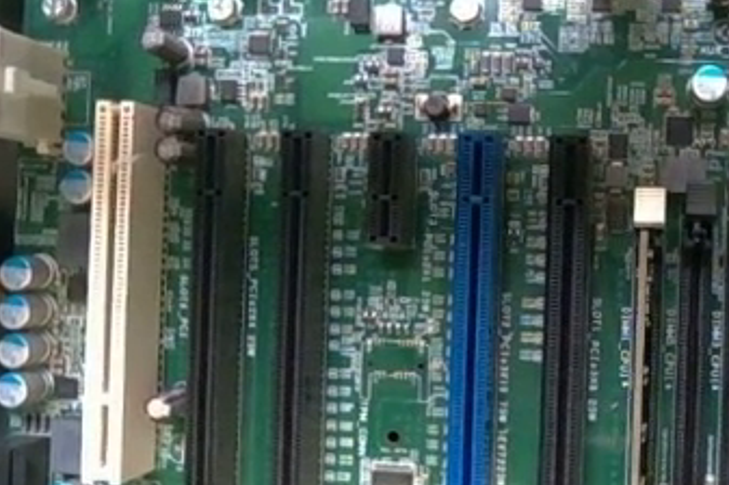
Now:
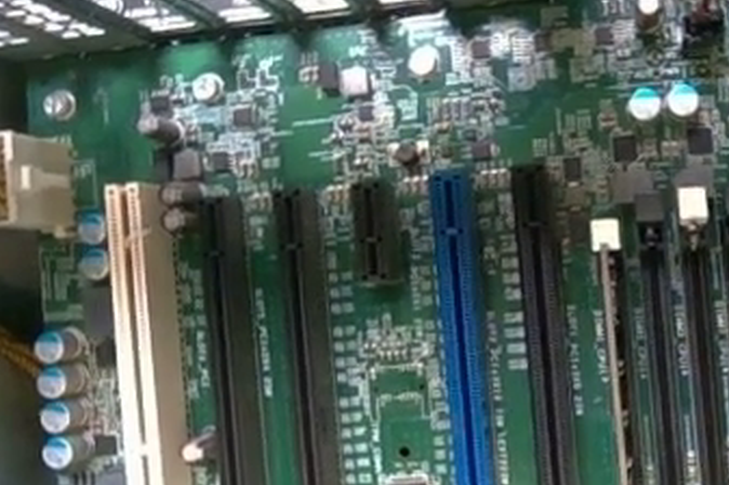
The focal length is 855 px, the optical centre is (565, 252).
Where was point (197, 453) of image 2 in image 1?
[164, 409]
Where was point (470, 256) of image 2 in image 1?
[493, 229]
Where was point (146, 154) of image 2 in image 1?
[147, 73]
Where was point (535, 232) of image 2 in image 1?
[569, 211]
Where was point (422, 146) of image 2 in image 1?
[454, 100]
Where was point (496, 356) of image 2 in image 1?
[507, 343]
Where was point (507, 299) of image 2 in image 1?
[528, 282]
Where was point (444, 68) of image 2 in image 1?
[489, 17]
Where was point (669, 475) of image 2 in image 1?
out of view
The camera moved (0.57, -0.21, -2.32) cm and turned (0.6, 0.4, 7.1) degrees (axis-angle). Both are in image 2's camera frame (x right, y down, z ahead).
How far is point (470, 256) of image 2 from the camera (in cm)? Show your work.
Match in image 1: (493, 229)
Lens distortion: small
With the camera's turn undone = (493, 229) rotated by (-0.6, -0.4, -7.1) degrees = (485, 247)
Shift in x = 485 − 470 = 15 px
Pixels from centre = 485 − 565 = -80 px
Depth = (focal length × move right − pixels from centre × move ahead) ÷ shift = (855 × 0.57 − (-80) × (-2.32)) ÷ 15 = (487.35 − 185.6) ÷ 15 = 301.75 ÷ 15 = 20.1 cm
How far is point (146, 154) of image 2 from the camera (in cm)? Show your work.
Match in image 1: (147, 73)
Lens distortion: small
With the camera's turn undone = (147, 73) rotated by (-0.6, -0.4, -7.1) degrees = (122, 135)
Shift in x = 122 − 146 = -24 px
Pixels from centre = 122 − 565 = -443 px
Depth = (focal length × move right − pixels from centre × move ahead) ÷ shift = (855 × 0.57 − (-443) × (-2.32)) ÷ (-24) = (487.35 − 1027.76) ÷ (-24) = -540.41 ÷ (-24) = 22.5 cm
